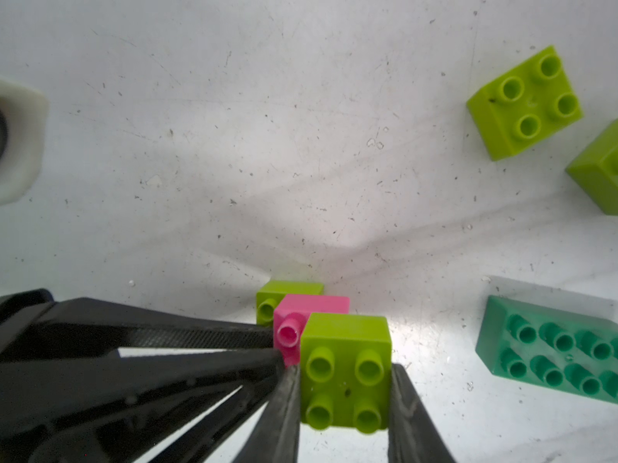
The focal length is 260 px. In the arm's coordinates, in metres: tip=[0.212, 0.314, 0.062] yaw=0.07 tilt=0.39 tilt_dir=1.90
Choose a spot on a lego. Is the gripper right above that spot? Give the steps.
Lego: pixel (578, 354)
Spot straight below the gripper: (349, 378)
Gap right in the picture ≈ 0.102 m
Gap up in the picture ≈ -0.003 m
Picture right, in the arm's axes = (cos(yaw), sin(yaw)) = (cos(0.07), sin(0.07)) = (0.998, 0.070)
Picture up, in the arm's axes = (-sin(yaw), cos(yaw)) = (-0.070, 0.998)
Move = gap right * picture right + gap up * picture up = 0.102 * (0.998, 0.070) + (-0.003) * (-0.070, 0.998) = (0.102, 0.004) m
Target = tip + move = (0.212, 0.314) + (0.102, 0.004) = (0.314, 0.318) m
Distance to move = sqrt(0.102^2 + 0.004^2) = 0.102 m
Lined up (within 0.02 m)? 0.102 >= 0.02, so no
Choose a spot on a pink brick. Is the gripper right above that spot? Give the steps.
Pink brick: pixel (297, 306)
Spot straight below the gripper: (349, 378)
Gap right in the picture ≈ -0.025 m
Gap up in the picture ≈ 0.019 m
Picture right, in the arm's axes = (cos(yaw), sin(yaw)) = (cos(0.07), sin(0.07)) = (0.998, 0.070)
Picture up, in the arm's axes = (-sin(yaw), cos(yaw)) = (-0.070, 0.998)
Move = gap right * picture right + gap up * picture up = -0.025 * (0.998, 0.070) + 0.019 * (-0.070, 0.998) = (-0.026, 0.017) m
Target = tip + move = (0.212, 0.314) + (-0.026, 0.017) = (0.186, 0.331) m
Distance to move = sqrt((-0.026)^2 + 0.017^2) = 0.031 m
Lined up (within 0.02 m)? 0.031 >= 0.02, so no
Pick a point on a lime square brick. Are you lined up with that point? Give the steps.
Lime square brick: pixel (269, 296)
Spot straight below the gripper: (349, 378)
Gap right in the picture ≈ -0.043 m
Gap up in the picture ≈ 0.017 m
Picture right, in the arm's axes = (cos(yaw), sin(yaw)) = (cos(0.07), sin(0.07)) = (0.998, 0.070)
Picture up, in the arm's axes = (-sin(yaw), cos(yaw)) = (-0.070, 0.998)
Move = gap right * picture right + gap up * picture up = -0.043 * (0.998, 0.070) + 0.017 * (-0.070, 0.998) = (-0.044, 0.014) m
Target = tip + move = (0.212, 0.314) + (-0.044, 0.014) = (0.168, 0.328) m
Distance to move = sqrt((-0.044)^2 + 0.014^2) = 0.046 m
Lined up (within 0.02 m)? 0.046 >= 0.02, so no
